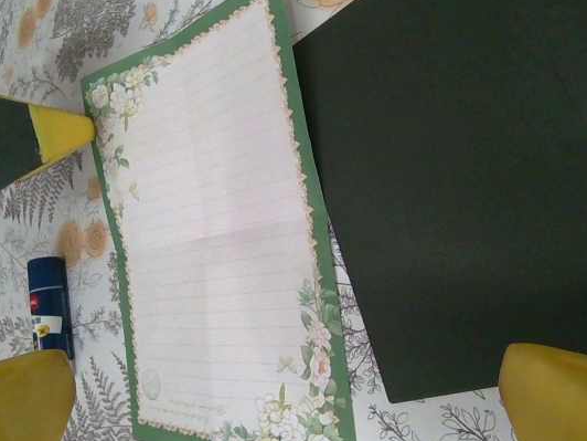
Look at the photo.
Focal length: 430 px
Input: Right or left: which way to slide the gripper toward the black envelope at (467, 90)? Use a full sentence.
Output: Horizontally, the black envelope at (467, 90) is offset from the gripper to the right.
Input: In the wrist cam, what up/down offset separates the end effector's pointing axis from the black envelope at (467, 90) in cm? Use a full sentence.
Output: Seen from the wrist camera, the black envelope at (467, 90) sits off the gripper axis vertically, at 4.1 centimeters up.
Input: Quick one: depth of the black envelope at (467, 90) in cm? Use a full sentence.
Output: The black envelope at (467, 90) appears at a camera distance of 16.8 centimeters.
